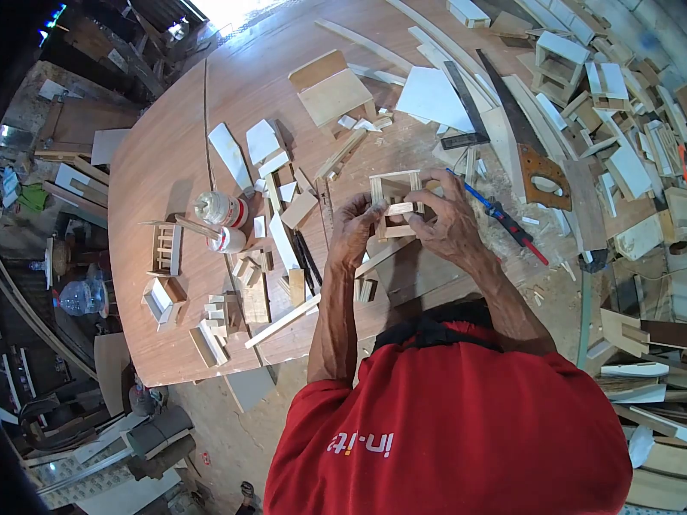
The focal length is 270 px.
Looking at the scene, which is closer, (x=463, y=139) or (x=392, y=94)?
(x=463, y=139)

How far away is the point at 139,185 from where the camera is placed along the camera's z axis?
85.6cm

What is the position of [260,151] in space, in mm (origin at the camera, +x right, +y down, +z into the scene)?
(-212, -262, 601)

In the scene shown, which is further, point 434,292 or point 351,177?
point 351,177

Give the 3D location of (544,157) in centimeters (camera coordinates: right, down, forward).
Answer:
(42.1, -22.2, 41.5)

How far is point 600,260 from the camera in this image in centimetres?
95.1

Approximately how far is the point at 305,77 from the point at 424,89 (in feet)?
0.91

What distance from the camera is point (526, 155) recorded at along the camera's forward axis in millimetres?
425

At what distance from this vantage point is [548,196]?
405 mm

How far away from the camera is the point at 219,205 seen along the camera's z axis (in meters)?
0.55

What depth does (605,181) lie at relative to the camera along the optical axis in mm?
379

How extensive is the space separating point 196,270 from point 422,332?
648 mm

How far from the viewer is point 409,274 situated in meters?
0.52

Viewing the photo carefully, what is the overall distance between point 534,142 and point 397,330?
50.1cm

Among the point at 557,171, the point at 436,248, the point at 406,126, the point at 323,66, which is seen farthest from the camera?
the point at 406,126

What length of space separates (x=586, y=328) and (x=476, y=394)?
149.9cm

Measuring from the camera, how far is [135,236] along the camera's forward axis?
2.838 ft

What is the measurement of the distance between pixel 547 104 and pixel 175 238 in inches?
43.82

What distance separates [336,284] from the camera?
395 mm

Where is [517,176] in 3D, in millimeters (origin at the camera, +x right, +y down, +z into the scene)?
(376, -183, 467)

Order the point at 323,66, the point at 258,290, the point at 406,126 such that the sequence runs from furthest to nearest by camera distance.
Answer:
the point at 258,290, the point at 406,126, the point at 323,66

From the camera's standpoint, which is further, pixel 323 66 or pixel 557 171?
pixel 323 66

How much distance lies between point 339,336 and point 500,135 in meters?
0.54
